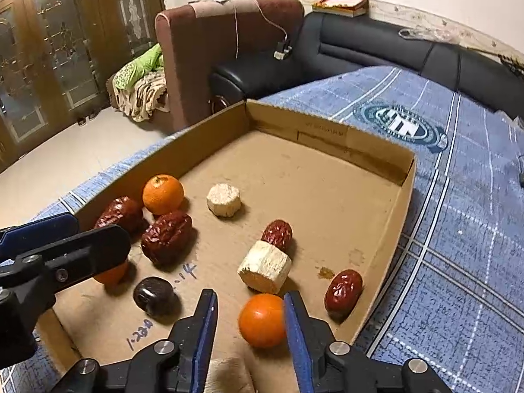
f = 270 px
### If this photo were flipped top-to-bottom, would the red date located at (342, 295) appear to the right or left of the dark date located at (164, 240)? Return JSON.
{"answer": "right"}

### Suppose the robot spins its wrist half a turn around the camera's viewing axis. Would the dark date located at (164, 240) then appear left or right of the orange located at (260, 321)? Return JSON.
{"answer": "right"}

### Between saying the red date located at (342, 295) is on the photo's right and saying it is on the photo's left, which is accurate, the first or the second? Return JSON.
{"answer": "the first"}

